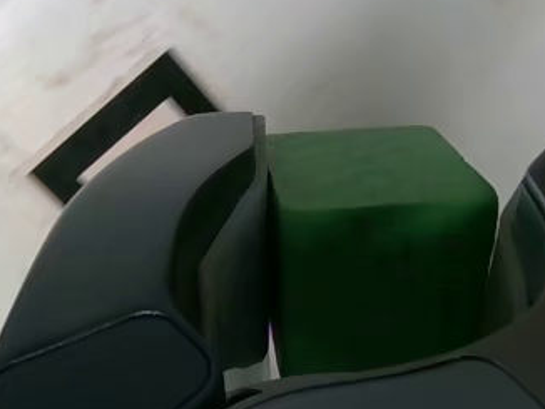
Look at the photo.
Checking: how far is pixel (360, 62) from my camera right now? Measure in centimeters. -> 36.3 centimeters
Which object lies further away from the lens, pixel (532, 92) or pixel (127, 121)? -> pixel (532, 92)
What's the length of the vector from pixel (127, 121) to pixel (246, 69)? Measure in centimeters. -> 6.9 centimeters
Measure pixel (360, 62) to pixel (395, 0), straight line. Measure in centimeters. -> 3.8 centimeters
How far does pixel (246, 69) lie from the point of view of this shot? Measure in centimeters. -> 34.8 centimeters
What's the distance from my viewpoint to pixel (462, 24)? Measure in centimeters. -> 37.1 centimeters
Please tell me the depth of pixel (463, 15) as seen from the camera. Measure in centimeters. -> 37.0 centimeters
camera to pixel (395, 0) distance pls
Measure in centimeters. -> 35.8 centimeters
